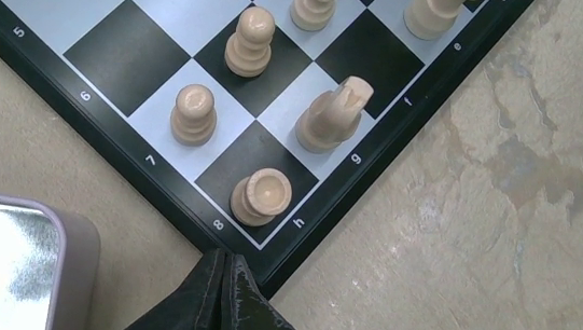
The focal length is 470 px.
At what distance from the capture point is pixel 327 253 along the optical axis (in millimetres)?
181

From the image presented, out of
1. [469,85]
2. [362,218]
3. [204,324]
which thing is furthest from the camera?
[469,85]

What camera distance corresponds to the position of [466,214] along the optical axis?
0.652 feet

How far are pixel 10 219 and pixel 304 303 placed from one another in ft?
0.364

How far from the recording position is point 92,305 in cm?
15.7

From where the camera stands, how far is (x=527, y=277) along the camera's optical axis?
20.0cm

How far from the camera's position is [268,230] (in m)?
0.161

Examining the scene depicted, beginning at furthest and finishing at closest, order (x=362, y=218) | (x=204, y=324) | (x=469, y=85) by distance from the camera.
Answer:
(x=469, y=85) → (x=362, y=218) → (x=204, y=324)

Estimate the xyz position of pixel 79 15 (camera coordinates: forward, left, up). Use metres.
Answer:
(0.159, 0.075, 0.053)

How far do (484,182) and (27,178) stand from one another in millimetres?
181

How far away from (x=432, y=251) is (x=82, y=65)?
151mm

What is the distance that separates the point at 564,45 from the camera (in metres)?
0.225

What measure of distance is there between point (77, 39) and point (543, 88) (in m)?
0.196

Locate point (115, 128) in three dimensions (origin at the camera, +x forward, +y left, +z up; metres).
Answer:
(0.155, 0.060, 0.012)

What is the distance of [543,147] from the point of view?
213 mm

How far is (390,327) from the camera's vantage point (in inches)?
7.18

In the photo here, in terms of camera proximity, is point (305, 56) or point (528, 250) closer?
point (305, 56)

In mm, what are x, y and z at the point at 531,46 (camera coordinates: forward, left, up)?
(221, -107, 53)

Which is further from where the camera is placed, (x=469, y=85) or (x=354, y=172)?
(x=469, y=85)

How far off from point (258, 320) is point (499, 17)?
0.169 metres

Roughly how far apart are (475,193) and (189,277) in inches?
5.31

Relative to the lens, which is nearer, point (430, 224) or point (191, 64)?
point (191, 64)

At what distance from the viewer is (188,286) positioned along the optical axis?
10.7 cm
